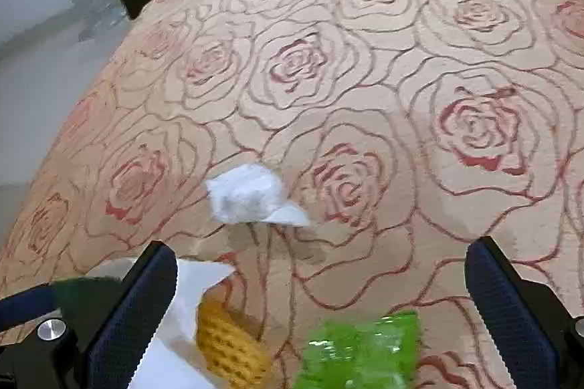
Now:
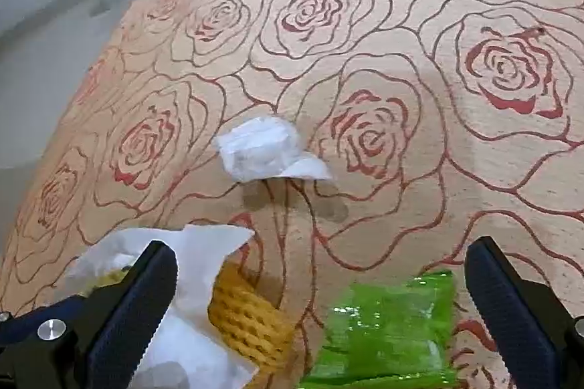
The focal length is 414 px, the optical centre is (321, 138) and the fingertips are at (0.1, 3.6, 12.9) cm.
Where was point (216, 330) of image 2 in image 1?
[200, 355]
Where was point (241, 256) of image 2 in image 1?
[225, 291]
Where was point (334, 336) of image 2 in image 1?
[310, 366]
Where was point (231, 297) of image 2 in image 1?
[214, 327]
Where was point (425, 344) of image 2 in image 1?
[391, 375]
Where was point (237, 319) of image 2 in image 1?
[219, 347]
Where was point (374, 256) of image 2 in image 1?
[347, 297]
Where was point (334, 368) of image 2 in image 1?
out of view
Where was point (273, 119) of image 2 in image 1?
[259, 167]
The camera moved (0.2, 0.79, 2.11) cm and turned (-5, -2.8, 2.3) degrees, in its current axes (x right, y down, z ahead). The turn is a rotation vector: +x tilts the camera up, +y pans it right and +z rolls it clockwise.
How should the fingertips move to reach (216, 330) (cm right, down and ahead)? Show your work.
Same point in image 1: (200, 355)
Lens distortion: too large to triangulate
Estimated depth ≈ 15.5 cm
Right of the camera ≈ -4.4 cm
Down from the camera ≈ 8.0 cm
From the fingertips = (right, down, depth) - fingertips = (-4.4, 8.0, 15.5) - (0.1, 3.6, 12.9) = (-4.5, 4.4, 2.6) cm
Between the fingers? no
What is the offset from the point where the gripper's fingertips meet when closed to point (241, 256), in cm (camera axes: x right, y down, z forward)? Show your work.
Same point in image 1: (225, 291)
Lens distortion: too large to triangulate
Estimated depth ≈ 20.6 cm
Right of the camera ≈ -4.2 cm
Down from the camera ≈ 6.1 cm
From the fingertips = (right, down, depth) - fingertips = (-4.2, 6.1, 20.6) - (0.1, 3.6, 12.9) = (-4.3, 2.5, 7.7) cm
Between the fingers? no
